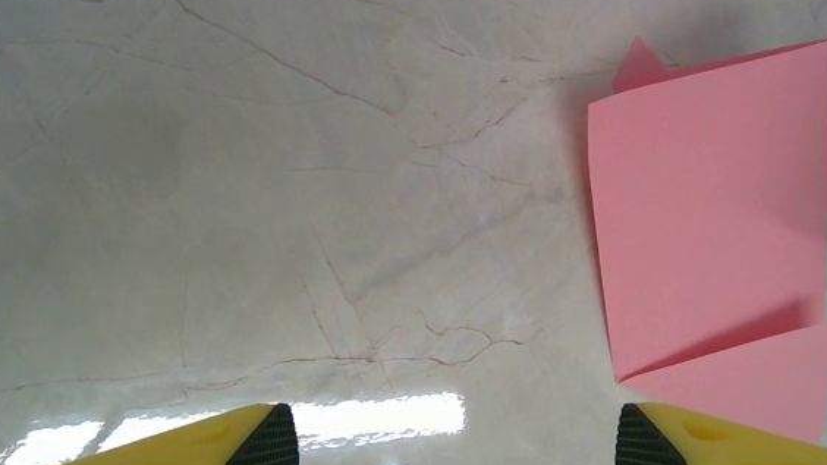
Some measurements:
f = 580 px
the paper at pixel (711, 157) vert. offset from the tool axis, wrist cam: Up: 3 millimeters
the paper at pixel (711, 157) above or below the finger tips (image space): Above
